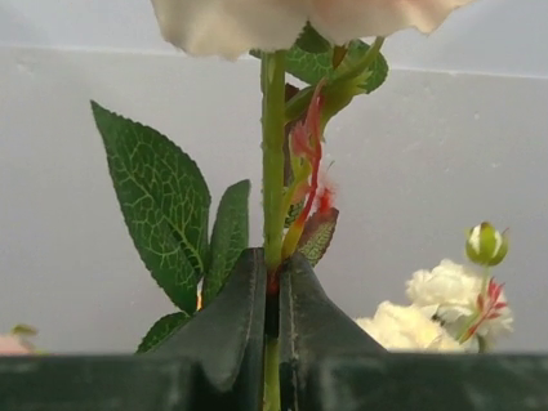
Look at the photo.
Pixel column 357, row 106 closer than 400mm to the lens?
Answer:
No
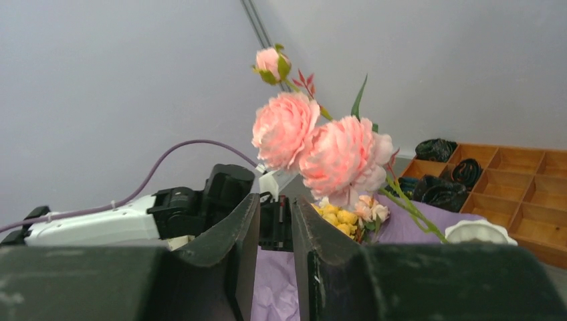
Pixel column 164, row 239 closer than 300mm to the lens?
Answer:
No
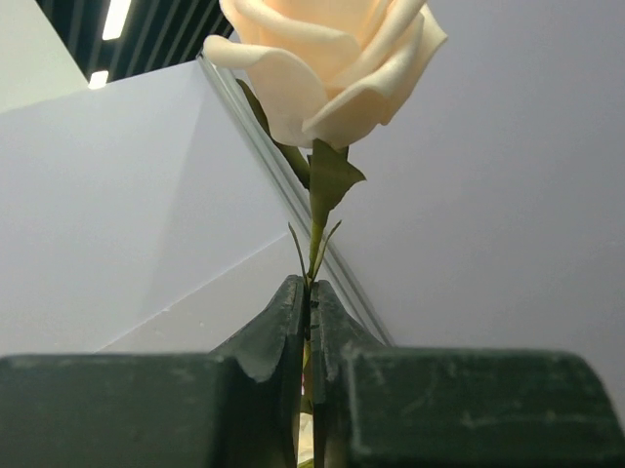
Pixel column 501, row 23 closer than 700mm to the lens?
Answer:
Yes
